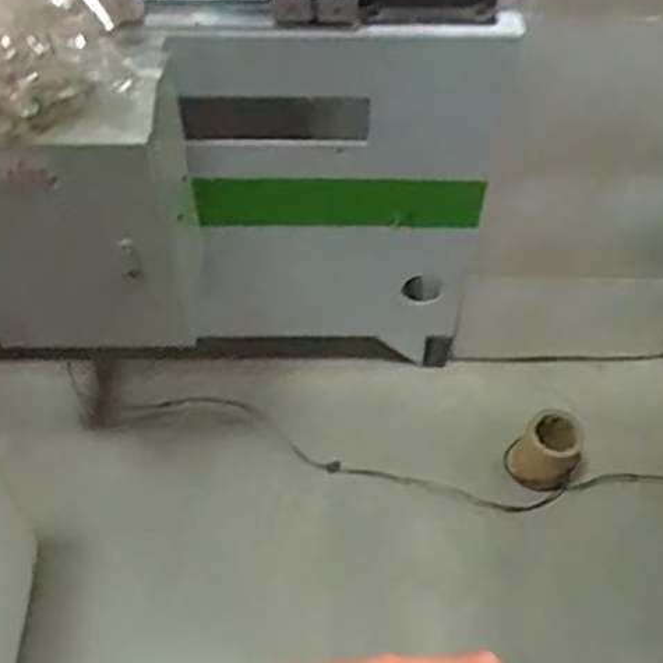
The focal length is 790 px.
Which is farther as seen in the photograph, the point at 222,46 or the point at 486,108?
the point at 486,108

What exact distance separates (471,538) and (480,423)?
291 millimetres

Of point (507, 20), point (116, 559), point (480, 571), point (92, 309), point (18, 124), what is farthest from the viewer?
point (116, 559)

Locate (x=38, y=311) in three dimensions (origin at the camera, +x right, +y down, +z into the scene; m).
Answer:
(-0.502, -0.029, 1.370)

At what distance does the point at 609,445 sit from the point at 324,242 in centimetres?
73.3

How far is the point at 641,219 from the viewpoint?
4.421 ft

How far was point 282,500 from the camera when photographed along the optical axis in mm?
1555

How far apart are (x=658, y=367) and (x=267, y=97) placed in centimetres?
95.9

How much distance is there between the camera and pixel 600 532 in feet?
4.585

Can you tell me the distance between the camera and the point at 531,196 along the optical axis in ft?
4.216

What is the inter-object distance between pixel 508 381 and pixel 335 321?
402 mm

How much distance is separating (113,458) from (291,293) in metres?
0.546

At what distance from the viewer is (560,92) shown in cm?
114.3

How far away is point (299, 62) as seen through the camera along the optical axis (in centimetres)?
102.9

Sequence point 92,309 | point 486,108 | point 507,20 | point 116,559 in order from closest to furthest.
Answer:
point 507,20 → point 486,108 → point 92,309 → point 116,559

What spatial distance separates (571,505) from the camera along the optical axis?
142.8 centimetres

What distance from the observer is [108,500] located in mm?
1647

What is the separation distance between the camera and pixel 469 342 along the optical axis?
1.568m

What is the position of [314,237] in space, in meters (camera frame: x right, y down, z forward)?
(-0.027, -0.149, 1.324)

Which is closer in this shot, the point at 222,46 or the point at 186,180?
the point at 222,46

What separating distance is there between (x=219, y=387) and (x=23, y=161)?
68.6 cm

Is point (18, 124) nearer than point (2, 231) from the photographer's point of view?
Yes

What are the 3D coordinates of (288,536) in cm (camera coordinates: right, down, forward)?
(-8.8, 42.1, 156.9)
